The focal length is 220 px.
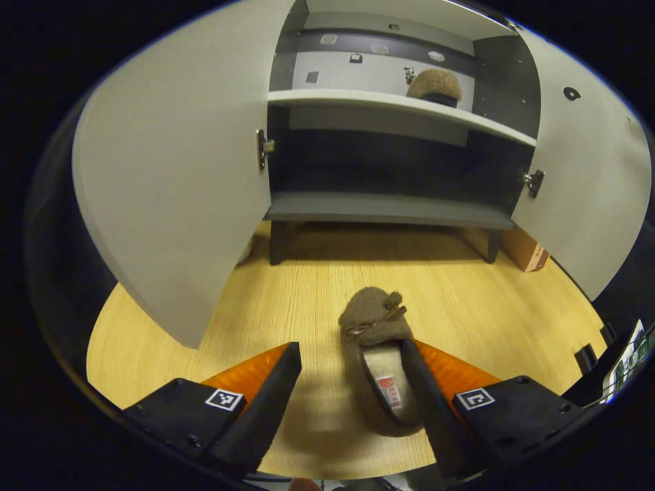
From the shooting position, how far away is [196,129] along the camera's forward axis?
0.116 metres

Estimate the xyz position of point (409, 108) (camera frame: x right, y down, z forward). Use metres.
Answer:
(0.107, -0.219, 0.232)

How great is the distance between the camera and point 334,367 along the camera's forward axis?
0.762ft

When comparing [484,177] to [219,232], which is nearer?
[219,232]

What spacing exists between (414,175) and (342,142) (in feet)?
0.680

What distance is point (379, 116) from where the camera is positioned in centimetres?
45.2

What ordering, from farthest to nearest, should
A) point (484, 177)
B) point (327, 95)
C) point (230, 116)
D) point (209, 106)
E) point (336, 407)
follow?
point (484, 177) → point (327, 95) → point (336, 407) → point (230, 116) → point (209, 106)

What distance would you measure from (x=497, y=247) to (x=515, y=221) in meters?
0.099

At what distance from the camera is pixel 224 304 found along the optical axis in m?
0.314

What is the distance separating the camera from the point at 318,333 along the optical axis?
0.278m

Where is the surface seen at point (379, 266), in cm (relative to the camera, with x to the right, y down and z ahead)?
(9.8, 4.5, 40.1)

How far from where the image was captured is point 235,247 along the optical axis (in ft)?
0.708

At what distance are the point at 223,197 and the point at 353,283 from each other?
0.858 feet

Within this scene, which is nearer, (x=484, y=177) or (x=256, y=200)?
(x=256, y=200)

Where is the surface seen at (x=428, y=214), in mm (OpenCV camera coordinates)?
(164, -59, 327)

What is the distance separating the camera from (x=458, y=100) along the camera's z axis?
22.0 centimetres

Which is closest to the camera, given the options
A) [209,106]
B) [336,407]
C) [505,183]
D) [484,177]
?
[209,106]

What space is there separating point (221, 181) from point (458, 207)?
393 mm

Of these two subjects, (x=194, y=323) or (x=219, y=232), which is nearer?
(x=194, y=323)

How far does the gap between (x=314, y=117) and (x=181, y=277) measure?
0.516 metres

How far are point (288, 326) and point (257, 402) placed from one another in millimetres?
220

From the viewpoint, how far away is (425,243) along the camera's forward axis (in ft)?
1.530

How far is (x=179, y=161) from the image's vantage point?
0.109 meters
